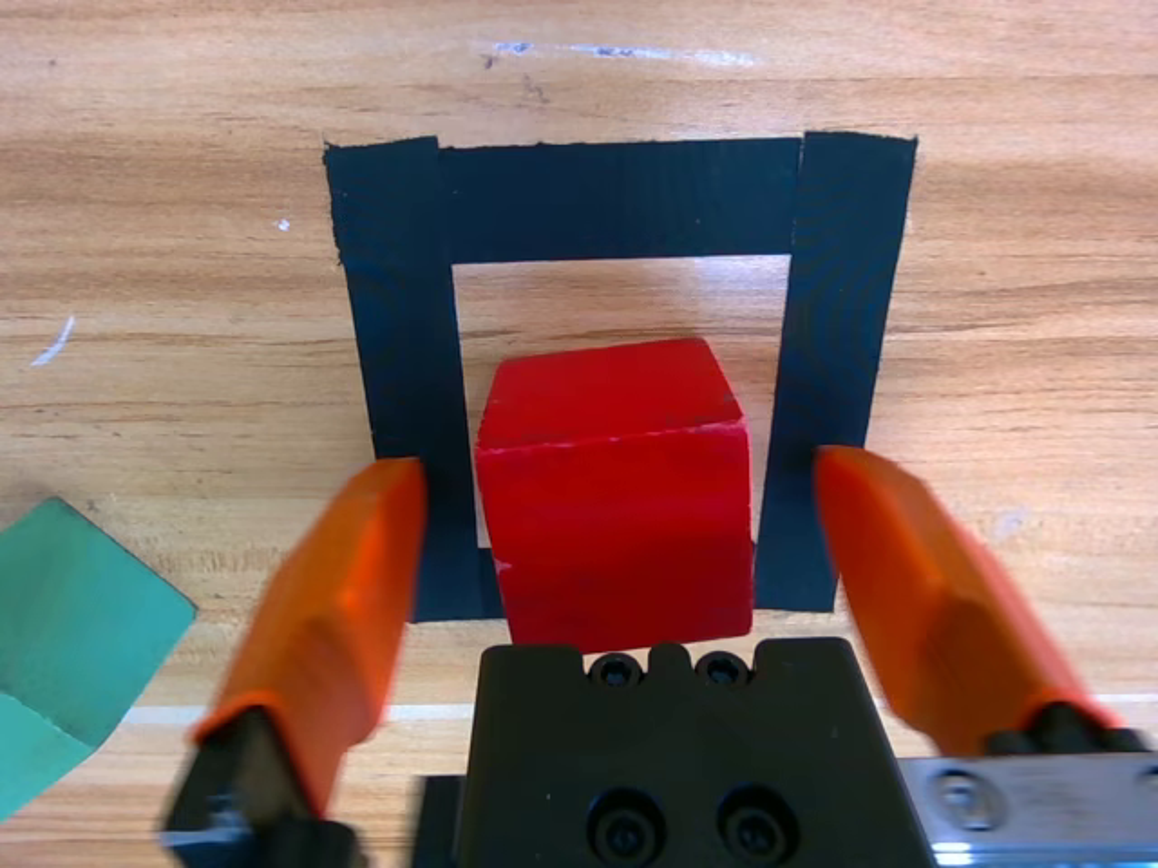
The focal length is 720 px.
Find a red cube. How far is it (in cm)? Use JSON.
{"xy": [614, 490], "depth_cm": 10.3}
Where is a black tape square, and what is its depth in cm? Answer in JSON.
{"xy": [616, 201], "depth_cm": 12.6}
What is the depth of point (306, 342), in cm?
13.7
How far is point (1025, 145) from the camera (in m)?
0.122
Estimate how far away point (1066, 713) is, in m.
0.078
